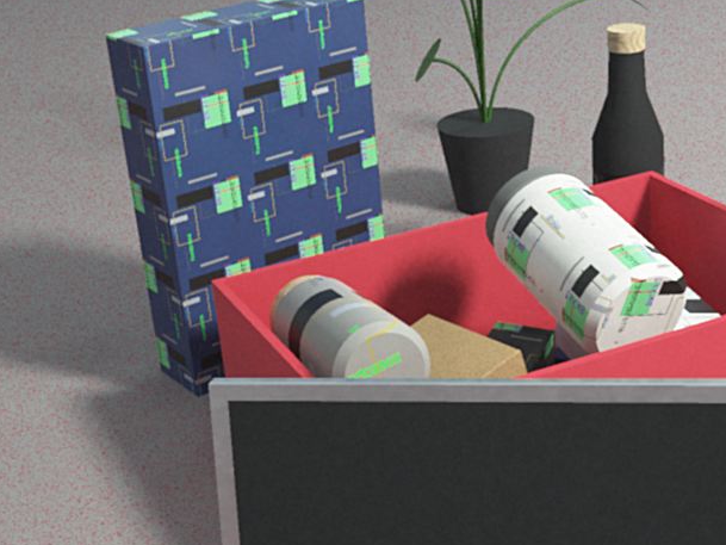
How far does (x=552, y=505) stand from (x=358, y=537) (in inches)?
3.70

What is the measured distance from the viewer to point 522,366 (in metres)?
0.931

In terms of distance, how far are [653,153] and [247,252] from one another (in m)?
0.344

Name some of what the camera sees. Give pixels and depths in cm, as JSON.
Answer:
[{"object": "jar", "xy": [345, 333], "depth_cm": 86.7}, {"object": "box", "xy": [243, 153], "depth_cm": 108.4}]

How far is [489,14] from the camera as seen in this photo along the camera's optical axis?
2.227 metres

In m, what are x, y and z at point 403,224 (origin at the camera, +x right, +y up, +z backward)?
(0.041, 0.048, -1.429)

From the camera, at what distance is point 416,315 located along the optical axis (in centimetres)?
110.3

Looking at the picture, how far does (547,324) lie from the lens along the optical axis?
115.9 centimetres

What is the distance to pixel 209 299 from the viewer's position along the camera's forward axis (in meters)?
1.103

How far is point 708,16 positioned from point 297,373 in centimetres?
140.5

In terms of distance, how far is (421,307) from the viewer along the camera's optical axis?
110.3 centimetres

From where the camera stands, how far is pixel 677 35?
2.012m

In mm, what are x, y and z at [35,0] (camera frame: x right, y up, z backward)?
(-612, 507, -2656)

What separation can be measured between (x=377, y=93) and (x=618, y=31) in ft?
2.489

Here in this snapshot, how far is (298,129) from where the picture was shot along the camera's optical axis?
1107mm
